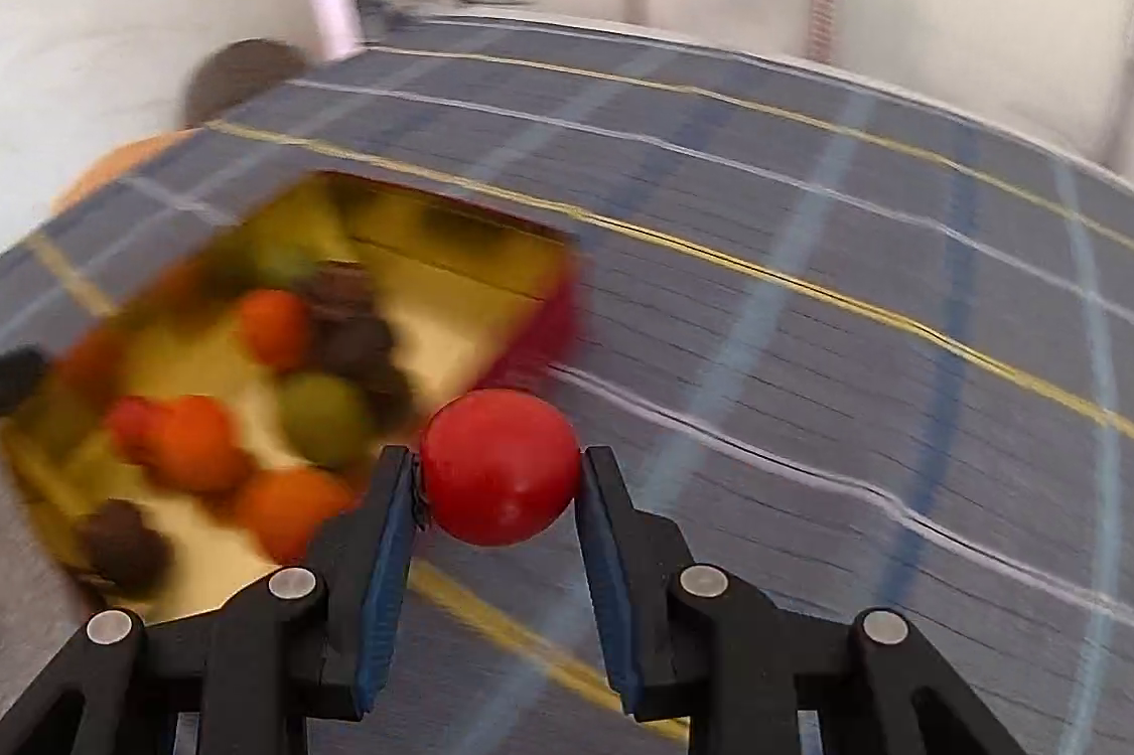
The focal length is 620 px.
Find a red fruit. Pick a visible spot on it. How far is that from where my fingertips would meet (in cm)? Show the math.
Where the fingertips would meet: at (500, 477), depth ≈ 12.9 cm
Red fruit: at (497, 451), depth ≈ 10.8 cm
Ahead = object depth − fingertip depth = 10.8 − 12.9 = -2.1 cm
Right of the fingertips ≈ -0.1 cm
Down from the fingertips ≈ -1.1 cm
Straight-line distance = √(ahead² + right² + down²) = √((-2.1)² + (-0.1)² + (-1.1)²) = 2.4 cm
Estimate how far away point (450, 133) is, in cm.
46.6
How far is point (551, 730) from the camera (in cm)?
15.5
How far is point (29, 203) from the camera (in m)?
1.309
